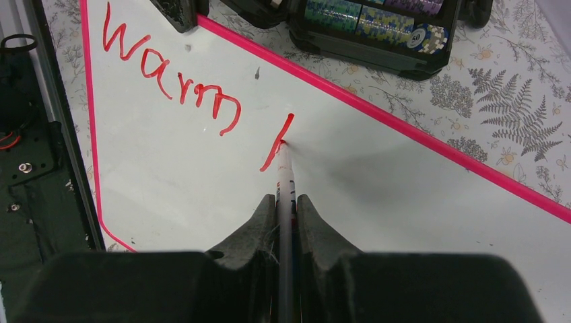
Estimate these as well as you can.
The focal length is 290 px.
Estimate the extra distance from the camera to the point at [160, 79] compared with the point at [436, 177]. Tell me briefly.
The extra depth of the point at [160, 79] over the point at [436, 177] is 3.7 cm.

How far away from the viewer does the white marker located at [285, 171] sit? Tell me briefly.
The z-distance from the camera to the white marker located at [285, 171] is 16.2 cm.

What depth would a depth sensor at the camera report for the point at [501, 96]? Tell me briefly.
In camera coordinates, the point at [501, 96] has a depth of 40.8 cm.

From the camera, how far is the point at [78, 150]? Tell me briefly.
The camera sees the point at [78, 150] at a depth of 40.8 cm.

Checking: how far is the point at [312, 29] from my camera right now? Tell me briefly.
The point at [312, 29] lies at roughly 37.3 cm from the camera.

